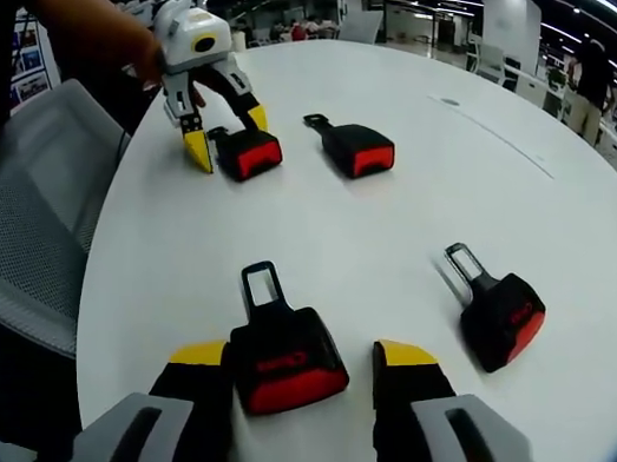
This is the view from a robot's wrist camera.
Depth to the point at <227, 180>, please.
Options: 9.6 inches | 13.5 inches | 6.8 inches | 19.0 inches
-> 9.6 inches
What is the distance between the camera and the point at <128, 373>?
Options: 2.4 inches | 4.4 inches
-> 4.4 inches
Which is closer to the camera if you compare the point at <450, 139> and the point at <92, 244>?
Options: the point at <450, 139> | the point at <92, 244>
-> the point at <92, 244>
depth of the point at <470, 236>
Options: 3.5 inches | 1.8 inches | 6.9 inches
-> 6.9 inches
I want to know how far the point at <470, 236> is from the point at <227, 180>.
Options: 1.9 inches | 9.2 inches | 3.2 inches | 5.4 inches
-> 9.2 inches
